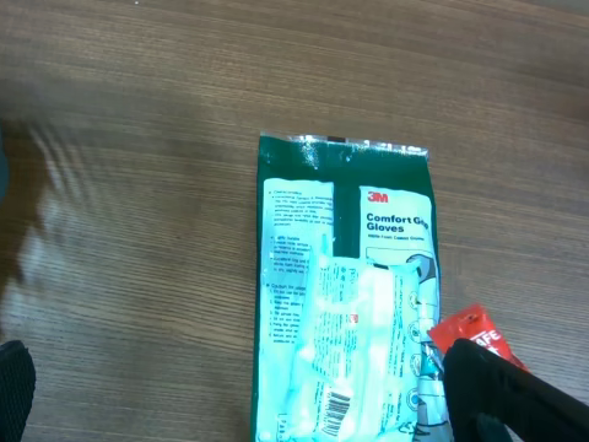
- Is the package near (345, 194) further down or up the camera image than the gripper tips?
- Up
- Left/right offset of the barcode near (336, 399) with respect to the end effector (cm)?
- Right 5.4cm
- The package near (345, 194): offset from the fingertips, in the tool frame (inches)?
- Right 3.0in / down 1.5in / forward 7.8in
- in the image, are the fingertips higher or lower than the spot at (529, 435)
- Higher
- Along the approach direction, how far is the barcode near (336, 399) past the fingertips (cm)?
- 8.7cm
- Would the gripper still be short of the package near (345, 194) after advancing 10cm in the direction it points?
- Yes
